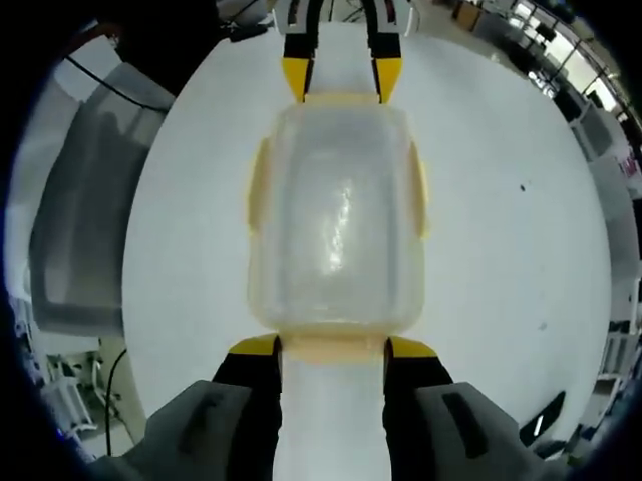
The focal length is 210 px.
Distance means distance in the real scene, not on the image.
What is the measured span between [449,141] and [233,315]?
1.051ft

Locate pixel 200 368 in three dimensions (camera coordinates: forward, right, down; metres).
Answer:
(0.168, -0.138, 0.132)

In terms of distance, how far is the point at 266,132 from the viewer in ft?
0.73

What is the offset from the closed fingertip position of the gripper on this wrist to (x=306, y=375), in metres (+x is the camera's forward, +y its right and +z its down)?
(0.042, -0.033, 0.066)

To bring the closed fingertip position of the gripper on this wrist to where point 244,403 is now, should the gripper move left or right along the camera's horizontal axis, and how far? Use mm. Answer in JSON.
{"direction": "left", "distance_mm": 38}

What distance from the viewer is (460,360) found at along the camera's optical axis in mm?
169

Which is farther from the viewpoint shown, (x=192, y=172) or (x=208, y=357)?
(x=192, y=172)

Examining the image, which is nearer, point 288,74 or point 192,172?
point 288,74

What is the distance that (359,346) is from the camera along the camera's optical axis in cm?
11.2

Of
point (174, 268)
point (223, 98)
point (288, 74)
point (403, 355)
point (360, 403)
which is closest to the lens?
point (403, 355)

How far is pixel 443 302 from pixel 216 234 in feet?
0.78

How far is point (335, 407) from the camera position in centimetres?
16.2

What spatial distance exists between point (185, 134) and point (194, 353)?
0.953ft

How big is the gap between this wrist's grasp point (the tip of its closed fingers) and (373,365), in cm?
7.7

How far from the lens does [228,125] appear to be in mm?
227

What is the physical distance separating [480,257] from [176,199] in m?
0.36

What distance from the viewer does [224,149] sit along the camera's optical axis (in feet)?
0.71

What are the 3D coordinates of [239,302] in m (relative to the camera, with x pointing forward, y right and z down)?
(0.184, -0.085, 0.054)

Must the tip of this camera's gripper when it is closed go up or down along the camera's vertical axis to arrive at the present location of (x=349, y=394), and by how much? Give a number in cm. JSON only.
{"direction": "down", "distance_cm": 8.7}

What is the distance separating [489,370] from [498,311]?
73mm

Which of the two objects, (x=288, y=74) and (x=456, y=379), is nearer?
(x=288, y=74)

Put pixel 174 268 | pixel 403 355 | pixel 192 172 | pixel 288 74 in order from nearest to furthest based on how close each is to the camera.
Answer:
pixel 403 355 < pixel 288 74 < pixel 174 268 < pixel 192 172

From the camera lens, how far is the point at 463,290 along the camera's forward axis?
18.4 cm

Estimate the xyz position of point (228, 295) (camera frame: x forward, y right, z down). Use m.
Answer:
(0.185, -0.098, 0.049)

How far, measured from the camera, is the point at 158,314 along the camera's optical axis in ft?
0.59

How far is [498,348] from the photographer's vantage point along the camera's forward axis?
16.9cm
